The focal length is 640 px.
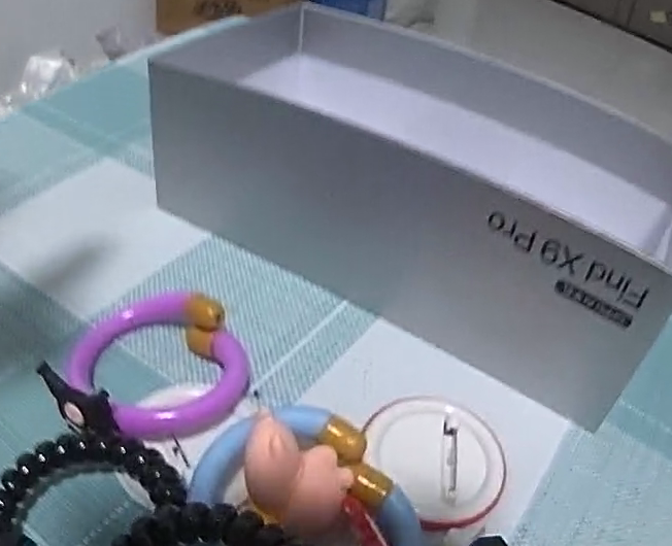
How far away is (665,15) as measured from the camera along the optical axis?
2029 millimetres

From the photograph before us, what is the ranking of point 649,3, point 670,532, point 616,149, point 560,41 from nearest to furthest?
point 670,532, point 616,149, point 560,41, point 649,3

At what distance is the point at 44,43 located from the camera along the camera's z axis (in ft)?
3.317

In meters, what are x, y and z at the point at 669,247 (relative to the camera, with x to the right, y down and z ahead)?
(0.114, -0.012, 0.197)

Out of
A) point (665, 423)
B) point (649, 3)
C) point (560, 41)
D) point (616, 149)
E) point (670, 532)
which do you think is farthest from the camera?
point (649, 3)

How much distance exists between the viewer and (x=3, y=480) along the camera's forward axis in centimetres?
13.3

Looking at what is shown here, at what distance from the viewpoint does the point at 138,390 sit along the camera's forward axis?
17.2 cm

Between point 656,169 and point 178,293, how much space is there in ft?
0.592

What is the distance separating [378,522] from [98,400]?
0.075 metres

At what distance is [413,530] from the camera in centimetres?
14.0

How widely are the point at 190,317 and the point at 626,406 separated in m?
0.142

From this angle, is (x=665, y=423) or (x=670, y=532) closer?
(x=670, y=532)

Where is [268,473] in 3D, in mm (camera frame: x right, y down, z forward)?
(-14, 42, 130)

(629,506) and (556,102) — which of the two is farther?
(556,102)

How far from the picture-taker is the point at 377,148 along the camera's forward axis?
17.5 cm

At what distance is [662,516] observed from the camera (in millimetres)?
160

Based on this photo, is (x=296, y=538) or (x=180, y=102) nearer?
(x=296, y=538)

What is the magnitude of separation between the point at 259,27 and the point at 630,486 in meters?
0.216

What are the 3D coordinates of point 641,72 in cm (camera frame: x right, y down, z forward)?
(97.6, -66.1, 179.3)

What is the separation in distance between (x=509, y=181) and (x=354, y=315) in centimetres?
9.9

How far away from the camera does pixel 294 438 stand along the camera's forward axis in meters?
0.136

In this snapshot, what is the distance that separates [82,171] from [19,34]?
2.976 ft

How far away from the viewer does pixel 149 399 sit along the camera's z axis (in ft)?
0.548
